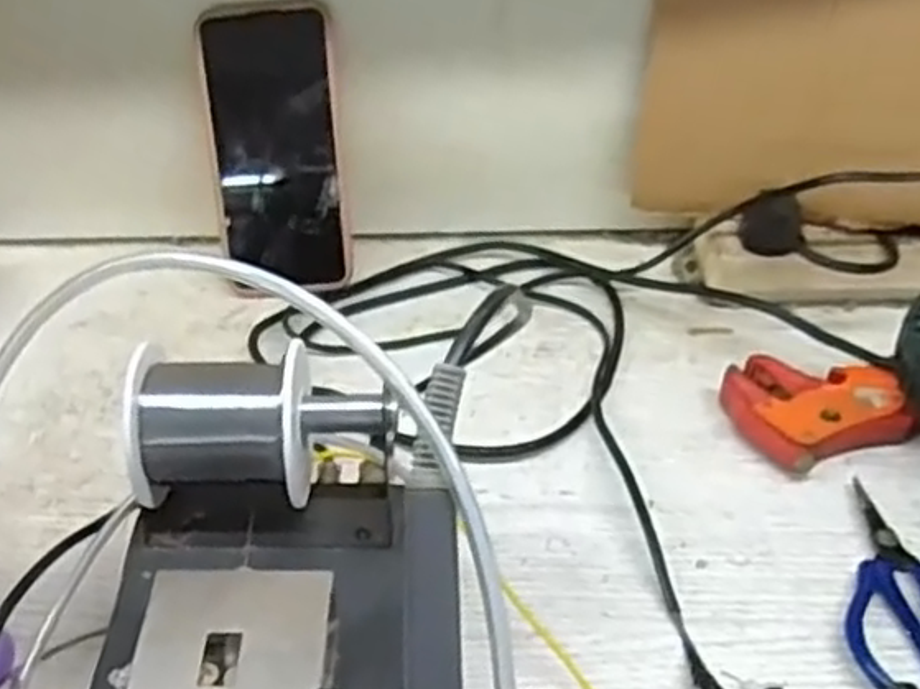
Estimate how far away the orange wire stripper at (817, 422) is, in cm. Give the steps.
Endpoints: (720, 405), (916, 424)
True span ≈ 10.2 cm
Span in the image = √((916 − 720)² + (424 − 405)²) = 197 px
Focal length ≈ 1030 px
Distance from the camera = focal length × true span ÷ span in the image = 1030 × 10.2 ÷ 197 = 53.3 cm
